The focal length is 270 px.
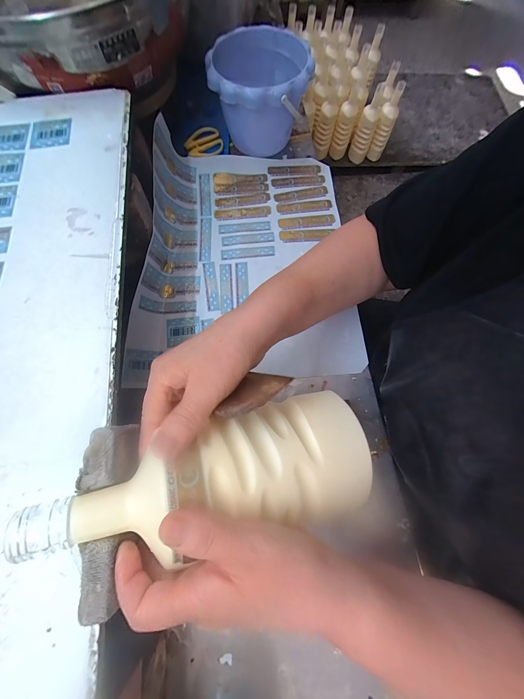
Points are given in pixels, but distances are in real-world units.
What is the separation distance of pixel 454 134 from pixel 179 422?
1913 mm

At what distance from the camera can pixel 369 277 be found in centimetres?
28.0

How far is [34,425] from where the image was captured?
22.3 cm

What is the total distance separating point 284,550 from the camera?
16.1cm

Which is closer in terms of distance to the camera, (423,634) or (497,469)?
(423,634)

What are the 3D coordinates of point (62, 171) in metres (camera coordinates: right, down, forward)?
(-0.220, -0.197, 0.294)

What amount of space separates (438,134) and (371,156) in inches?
16.52

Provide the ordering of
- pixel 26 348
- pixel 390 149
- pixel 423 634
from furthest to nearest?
pixel 390 149 > pixel 26 348 > pixel 423 634

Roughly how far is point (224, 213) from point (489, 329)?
15.56 inches

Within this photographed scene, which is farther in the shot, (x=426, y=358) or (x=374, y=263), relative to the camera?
(x=374, y=263)

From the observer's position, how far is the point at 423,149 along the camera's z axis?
131.0cm

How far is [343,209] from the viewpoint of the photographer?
1.159 m

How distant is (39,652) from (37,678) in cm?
1.4

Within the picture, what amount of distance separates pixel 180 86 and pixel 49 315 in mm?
461

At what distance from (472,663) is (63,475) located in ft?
1.033

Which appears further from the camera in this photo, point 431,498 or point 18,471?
point 431,498

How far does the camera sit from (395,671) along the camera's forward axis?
0.163 meters

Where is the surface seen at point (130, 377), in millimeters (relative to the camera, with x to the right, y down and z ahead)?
(-169, 36, 343)

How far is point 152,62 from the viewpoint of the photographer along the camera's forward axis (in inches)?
13.28

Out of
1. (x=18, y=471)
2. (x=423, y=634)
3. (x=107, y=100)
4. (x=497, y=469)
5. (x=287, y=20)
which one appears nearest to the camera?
(x=423, y=634)

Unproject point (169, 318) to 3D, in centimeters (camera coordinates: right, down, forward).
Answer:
(-13.3, -4.5, 38.2)

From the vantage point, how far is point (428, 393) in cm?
23.7

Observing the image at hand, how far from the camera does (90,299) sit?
0.252 metres
